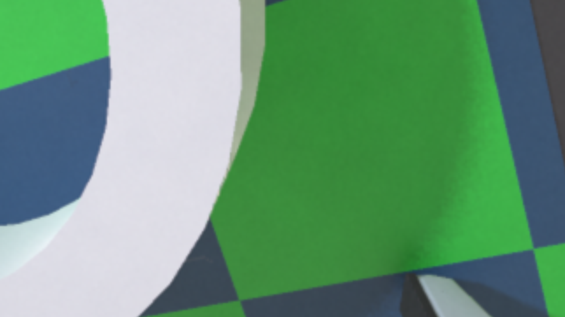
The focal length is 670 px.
Input: How far away does point (316, 160) sit from the point where this was shot (centimetres)? Digits only.
Output: 10.3
Input: Is point (300, 132) in excess of 5 cm from the lens? True or false?
Output: true
Input: What's the depth of point (285, 125) in this frame (centimetres)? Digits only.
Output: 10.1
Input: the camera and point (267, 191) more than 4.4 cm apart? True or false?
Output: true
Input: What depth does the camera see point (416, 97) at (centimetres)? Digits only.
Output: 9.8
Input: Check: point (336, 125) nearer than 14 cm to camera? True or false?
Output: true
